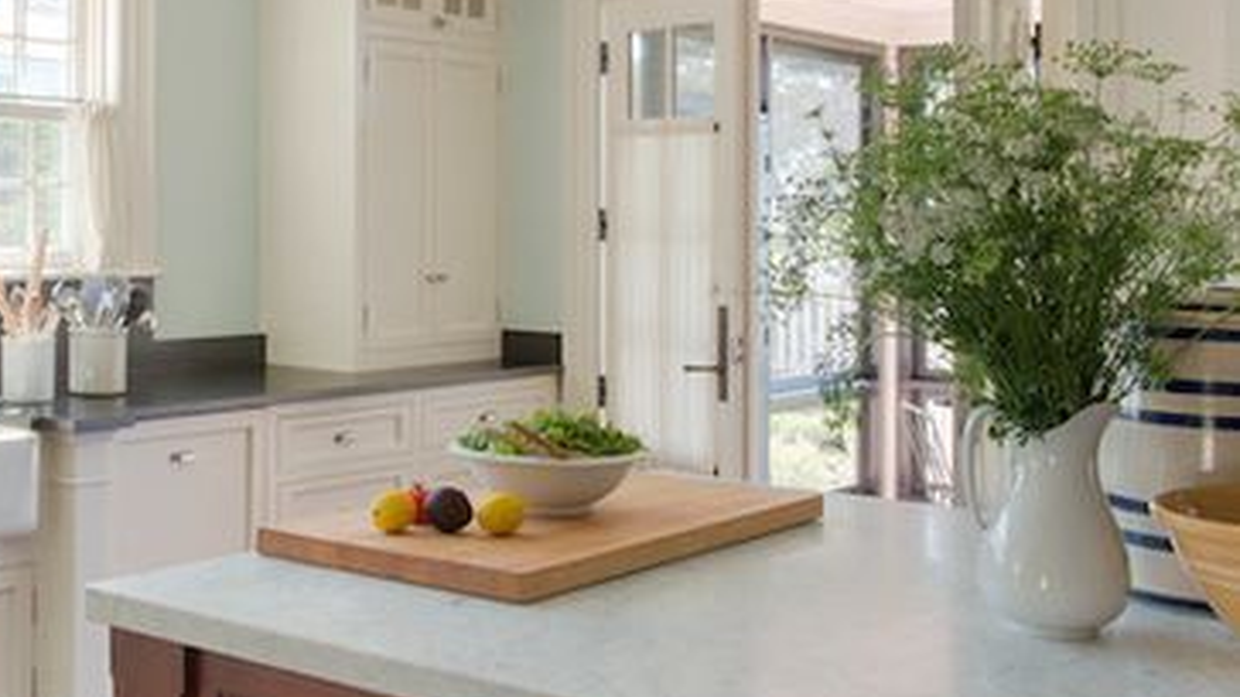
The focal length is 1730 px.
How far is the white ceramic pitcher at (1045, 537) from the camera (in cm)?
196.5
